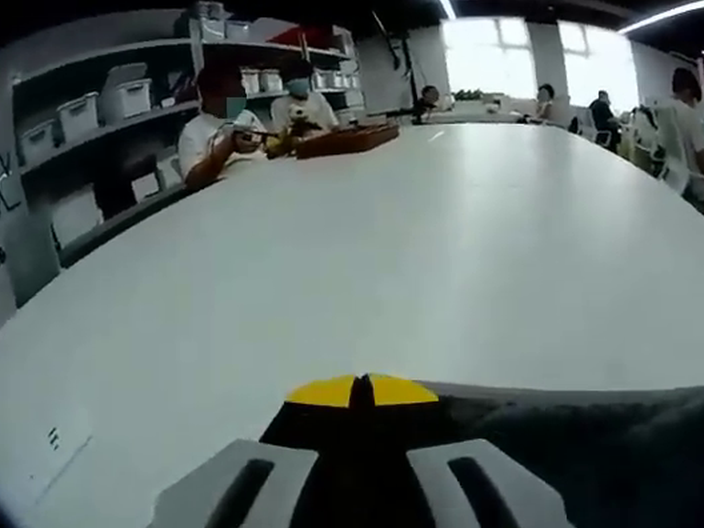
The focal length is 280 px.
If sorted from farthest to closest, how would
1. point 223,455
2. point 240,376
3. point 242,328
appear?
point 242,328
point 240,376
point 223,455

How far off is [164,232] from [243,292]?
0.261 metres

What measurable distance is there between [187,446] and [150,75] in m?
1.955

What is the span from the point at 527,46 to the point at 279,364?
14.935 feet

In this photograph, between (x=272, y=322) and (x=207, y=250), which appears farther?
(x=207, y=250)

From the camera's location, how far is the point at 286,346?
8.07 inches

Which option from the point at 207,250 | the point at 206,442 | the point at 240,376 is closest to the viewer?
the point at 206,442

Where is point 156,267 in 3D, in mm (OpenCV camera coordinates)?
(-239, 7, 287)

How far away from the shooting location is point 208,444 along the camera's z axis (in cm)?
11.3

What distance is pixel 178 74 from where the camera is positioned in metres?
1.256

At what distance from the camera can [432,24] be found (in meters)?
2.540

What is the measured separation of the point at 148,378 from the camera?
0.465 feet

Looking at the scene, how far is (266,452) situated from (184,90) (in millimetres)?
2043

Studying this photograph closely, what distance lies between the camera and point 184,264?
30.8 cm

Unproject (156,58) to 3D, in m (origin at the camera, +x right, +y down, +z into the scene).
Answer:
(-1.221, -1.243, 1.066)

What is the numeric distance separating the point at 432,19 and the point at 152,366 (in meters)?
4.025

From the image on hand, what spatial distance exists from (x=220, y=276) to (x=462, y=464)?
0.976ft

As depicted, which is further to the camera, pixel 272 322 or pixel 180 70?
pixel 180 70

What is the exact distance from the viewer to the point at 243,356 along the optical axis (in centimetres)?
18.6

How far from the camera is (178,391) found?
0.141 metres

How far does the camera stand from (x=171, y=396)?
13.5 centimetres

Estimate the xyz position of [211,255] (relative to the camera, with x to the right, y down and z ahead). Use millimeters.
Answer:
(-188, -10, 345)

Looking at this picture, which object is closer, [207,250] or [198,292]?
[198,292]
